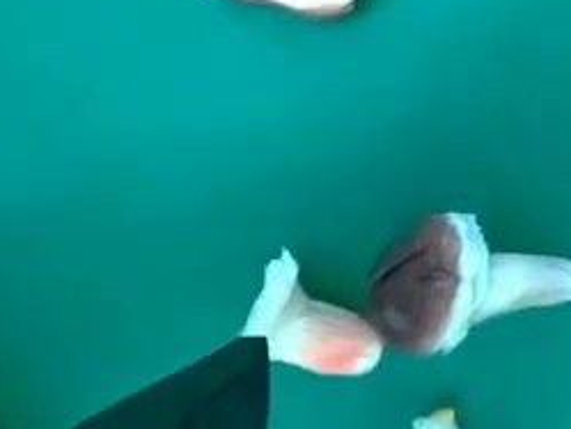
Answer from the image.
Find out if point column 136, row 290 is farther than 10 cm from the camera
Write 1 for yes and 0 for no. 1
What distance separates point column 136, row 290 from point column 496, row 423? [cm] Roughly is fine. 8 cm
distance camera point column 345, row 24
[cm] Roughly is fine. 14 cm
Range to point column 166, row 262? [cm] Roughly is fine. 17 cm
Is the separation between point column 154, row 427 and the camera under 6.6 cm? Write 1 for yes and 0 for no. 0
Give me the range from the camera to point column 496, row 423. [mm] 151 mm
